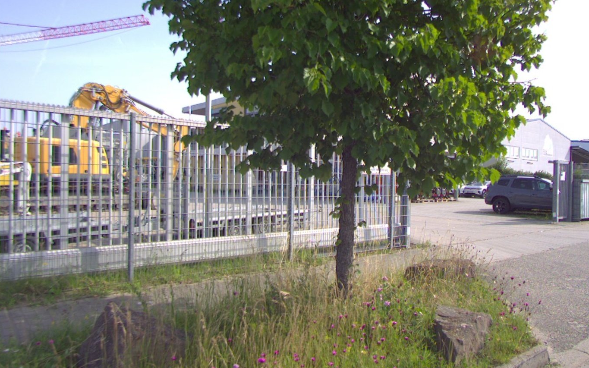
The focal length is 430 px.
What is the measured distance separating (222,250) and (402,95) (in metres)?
4.27

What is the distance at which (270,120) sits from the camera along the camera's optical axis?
3120 millimetres

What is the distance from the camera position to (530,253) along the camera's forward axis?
8.33 m

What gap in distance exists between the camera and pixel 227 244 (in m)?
6.48

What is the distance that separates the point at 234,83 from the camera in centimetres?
322

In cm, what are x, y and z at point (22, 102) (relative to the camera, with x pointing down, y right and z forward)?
(-88, -301, 484)

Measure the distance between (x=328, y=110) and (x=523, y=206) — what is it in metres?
18.0

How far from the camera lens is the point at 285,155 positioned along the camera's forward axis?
311 centimetres

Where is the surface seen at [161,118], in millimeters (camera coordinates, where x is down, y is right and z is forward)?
(-850, -1784, 5807)

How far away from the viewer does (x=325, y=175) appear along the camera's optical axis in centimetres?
365

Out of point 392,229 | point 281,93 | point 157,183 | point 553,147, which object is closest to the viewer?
point 281,93

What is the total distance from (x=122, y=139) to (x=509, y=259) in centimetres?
667

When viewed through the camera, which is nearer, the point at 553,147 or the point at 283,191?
the point at 283,191

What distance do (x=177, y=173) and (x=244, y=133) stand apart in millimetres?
2937

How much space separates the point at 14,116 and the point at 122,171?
130cm

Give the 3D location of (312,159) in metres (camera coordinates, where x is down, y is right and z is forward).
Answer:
(-0.17, 0.13, 3.20)

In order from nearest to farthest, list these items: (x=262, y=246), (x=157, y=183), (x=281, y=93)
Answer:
(x=281, y=93) → (x=157, y=183) → (x=262, y=246)

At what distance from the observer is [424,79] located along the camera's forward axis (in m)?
3.24

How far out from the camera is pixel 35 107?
4.97 m

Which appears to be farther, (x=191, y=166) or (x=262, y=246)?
(x=262, y=246)

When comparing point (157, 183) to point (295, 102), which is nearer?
point (295, 102)

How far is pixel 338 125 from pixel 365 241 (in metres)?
5.76

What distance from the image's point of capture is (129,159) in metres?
5.44
